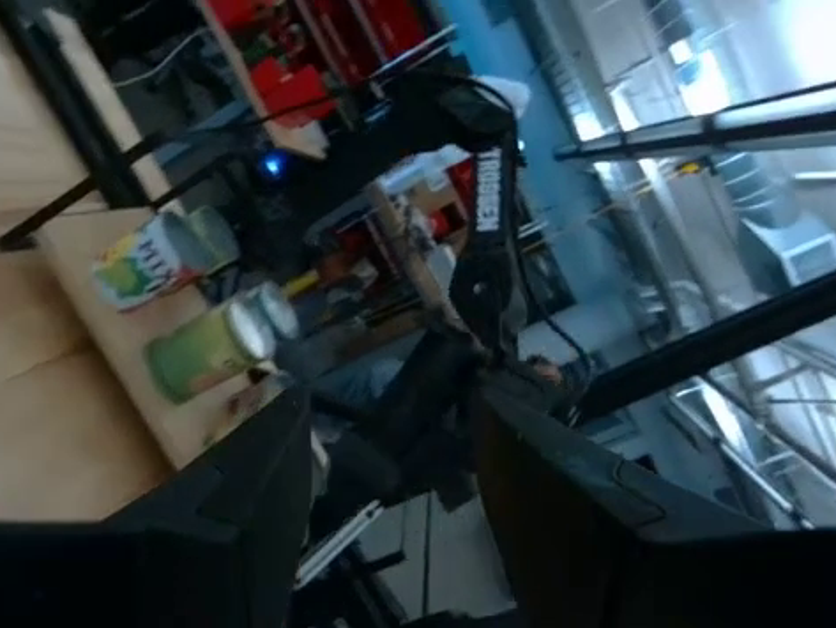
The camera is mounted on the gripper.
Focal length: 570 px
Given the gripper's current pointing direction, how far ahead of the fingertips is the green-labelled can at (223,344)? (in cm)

37.9cm

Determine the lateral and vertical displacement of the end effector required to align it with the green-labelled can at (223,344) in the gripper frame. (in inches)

4.8in left; 5.7in down

